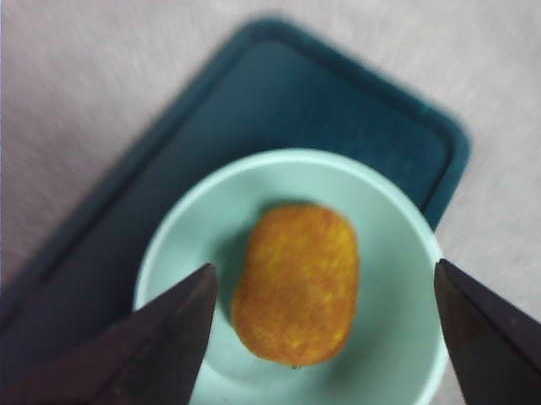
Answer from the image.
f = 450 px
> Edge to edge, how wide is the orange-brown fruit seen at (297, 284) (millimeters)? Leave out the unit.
52
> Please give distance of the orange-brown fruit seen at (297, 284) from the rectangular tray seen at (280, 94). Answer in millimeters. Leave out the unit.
130
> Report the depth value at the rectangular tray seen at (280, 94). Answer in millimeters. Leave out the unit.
279
